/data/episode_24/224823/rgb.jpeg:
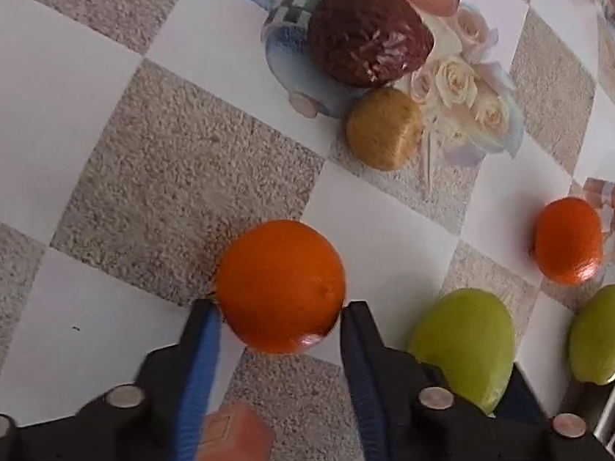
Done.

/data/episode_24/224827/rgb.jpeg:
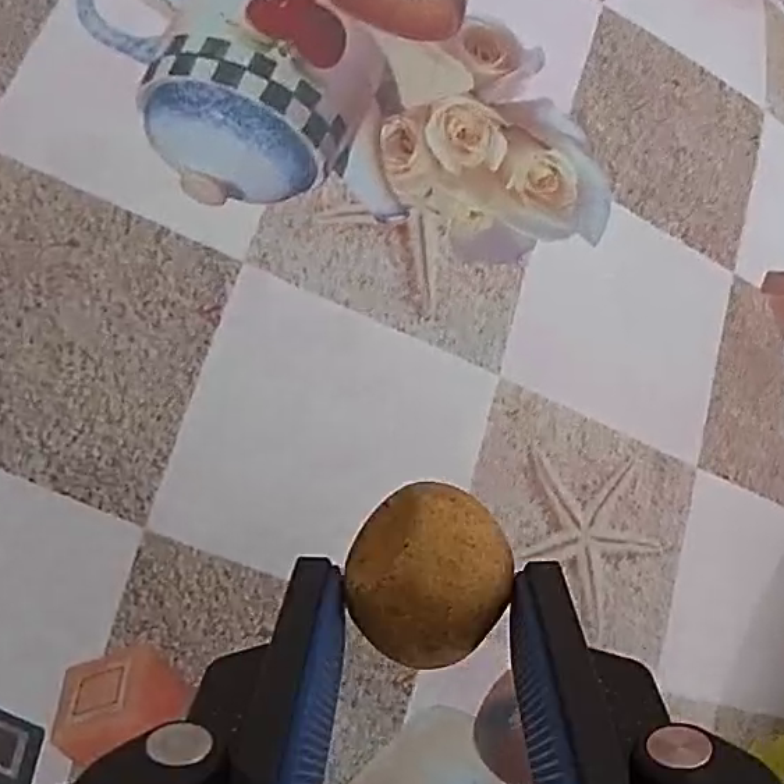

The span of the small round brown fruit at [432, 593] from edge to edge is 2.5 cm.
